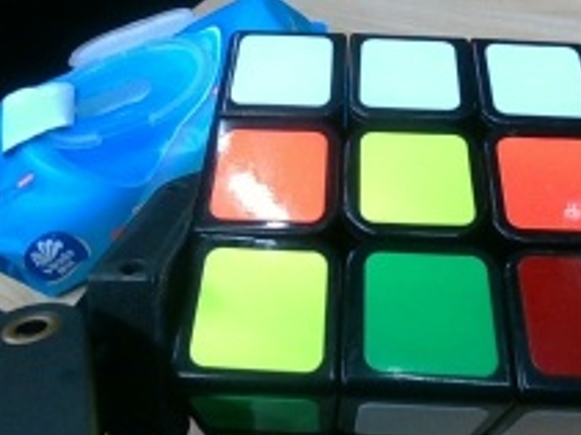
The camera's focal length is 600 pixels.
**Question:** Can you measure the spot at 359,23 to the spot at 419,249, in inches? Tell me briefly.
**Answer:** Somewhere around 14.8in.

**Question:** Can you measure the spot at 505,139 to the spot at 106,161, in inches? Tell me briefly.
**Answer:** Somewhere around 10.3in.

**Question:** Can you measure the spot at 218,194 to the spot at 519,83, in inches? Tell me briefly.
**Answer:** Somewhere around 1.6in.

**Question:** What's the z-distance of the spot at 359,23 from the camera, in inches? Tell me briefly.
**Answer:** That's 16.2in.

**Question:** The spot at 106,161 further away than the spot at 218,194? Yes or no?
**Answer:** yes

